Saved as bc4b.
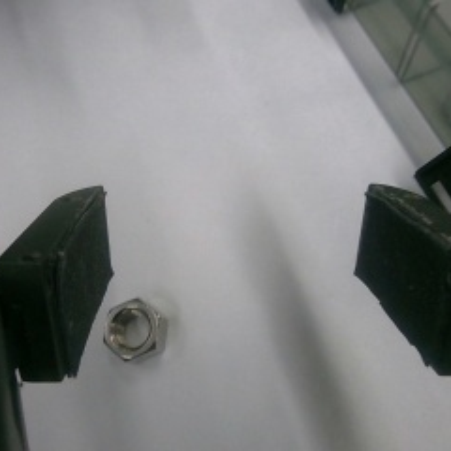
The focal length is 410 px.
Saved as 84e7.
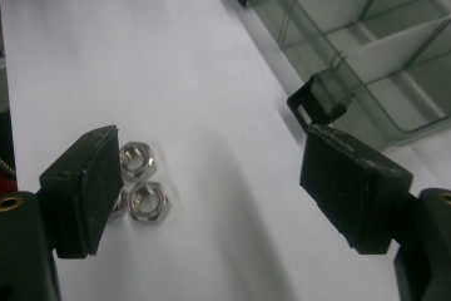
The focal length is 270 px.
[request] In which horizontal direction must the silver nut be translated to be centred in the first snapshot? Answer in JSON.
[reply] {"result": "right"}
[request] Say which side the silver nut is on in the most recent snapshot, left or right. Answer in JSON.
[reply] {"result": "left"}
